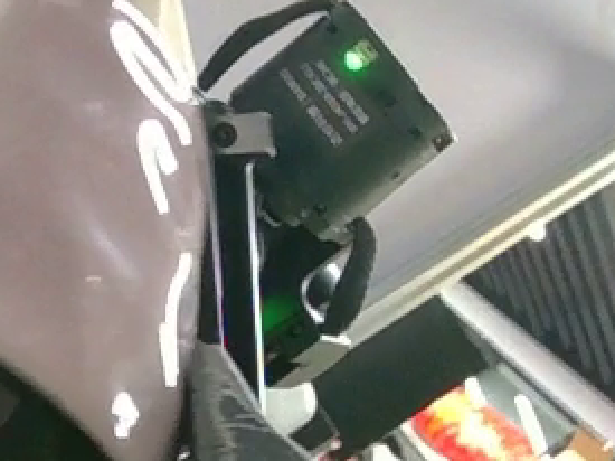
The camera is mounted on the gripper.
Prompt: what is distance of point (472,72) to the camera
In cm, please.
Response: 89.9 cm

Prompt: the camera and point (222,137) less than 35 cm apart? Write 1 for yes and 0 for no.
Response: 1

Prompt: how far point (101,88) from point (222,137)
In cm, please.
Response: 9.5 cm

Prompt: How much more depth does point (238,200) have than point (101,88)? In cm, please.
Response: 9.9 cm

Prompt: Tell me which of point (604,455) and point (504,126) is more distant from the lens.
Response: point (604,455)

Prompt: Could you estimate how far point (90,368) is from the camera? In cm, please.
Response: 9.9 cm

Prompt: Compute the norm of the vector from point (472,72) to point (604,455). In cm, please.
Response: 369.4 cm

